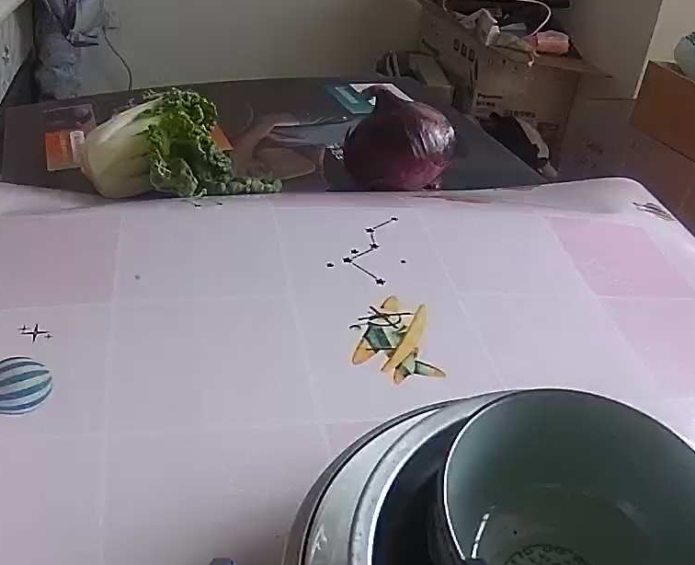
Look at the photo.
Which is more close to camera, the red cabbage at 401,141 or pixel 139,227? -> Going with pixel 139,227.
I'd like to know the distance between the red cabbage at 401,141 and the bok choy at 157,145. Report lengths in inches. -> Approximately 8.1 inches.
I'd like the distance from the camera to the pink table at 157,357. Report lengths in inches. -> It's roughly 13.5 inches from the lens.
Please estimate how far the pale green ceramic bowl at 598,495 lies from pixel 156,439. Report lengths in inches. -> Around 7.6 inches, point to point.
